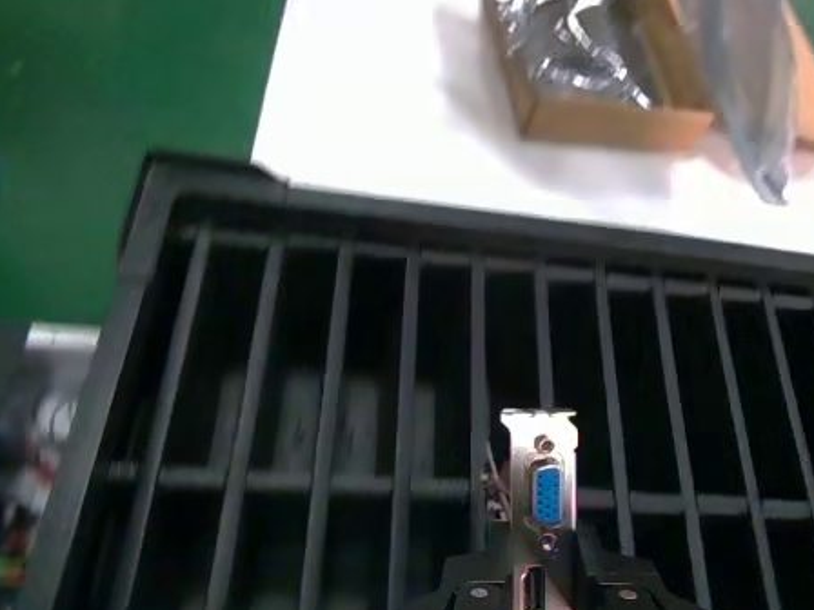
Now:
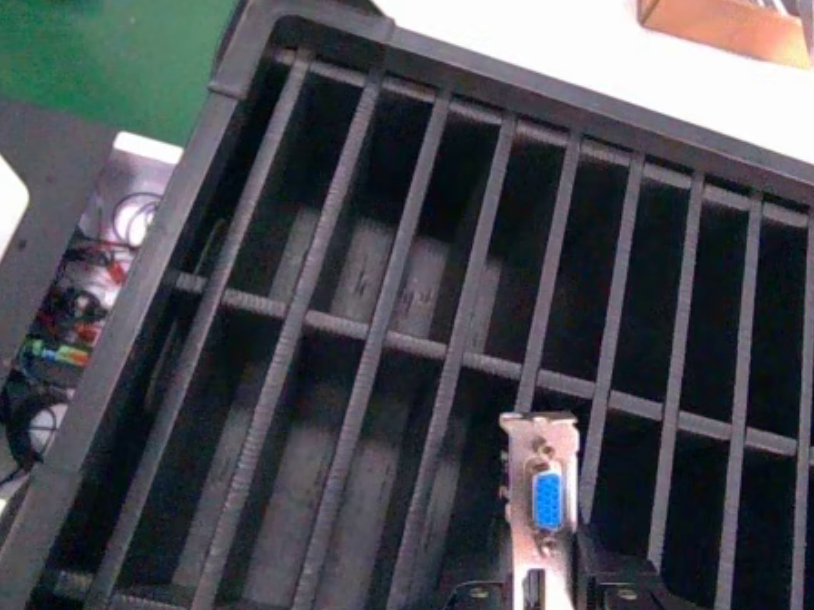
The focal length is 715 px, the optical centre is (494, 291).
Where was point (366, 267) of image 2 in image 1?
[300, 419]
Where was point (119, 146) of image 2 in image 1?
[30, 344]
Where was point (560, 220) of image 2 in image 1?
[479, 335]
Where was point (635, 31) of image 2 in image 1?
[513, 149]
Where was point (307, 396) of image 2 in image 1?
[262, 563]
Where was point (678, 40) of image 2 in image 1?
[558, 147]
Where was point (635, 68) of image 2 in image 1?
[523, 179]
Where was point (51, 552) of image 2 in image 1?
out of view
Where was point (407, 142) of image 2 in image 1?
[320, 289]
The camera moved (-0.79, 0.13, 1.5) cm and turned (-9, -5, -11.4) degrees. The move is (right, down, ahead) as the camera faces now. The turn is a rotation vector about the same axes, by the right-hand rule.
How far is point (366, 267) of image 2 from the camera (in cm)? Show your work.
In image 1: (300, 419)
Lens distortion: small
Corrected for the turn = (300, 419) rotated by (9, 5, 11.4) degrees = (357, 271)
Parallax in x = 357 - 366 = -9 px, too small to triangulate
Estimated depth: about 48.9 cm
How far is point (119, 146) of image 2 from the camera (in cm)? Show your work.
In image 1: (30, 344)
Lens distortion: small
Corrected for the turn = (30, 344) rotated by (9, 5, 11.4) degrees = (119, 149)
Parallax in y = 149 - 146 = 3 px, too small to triangulate
Estimated depth: about 97.5 cm
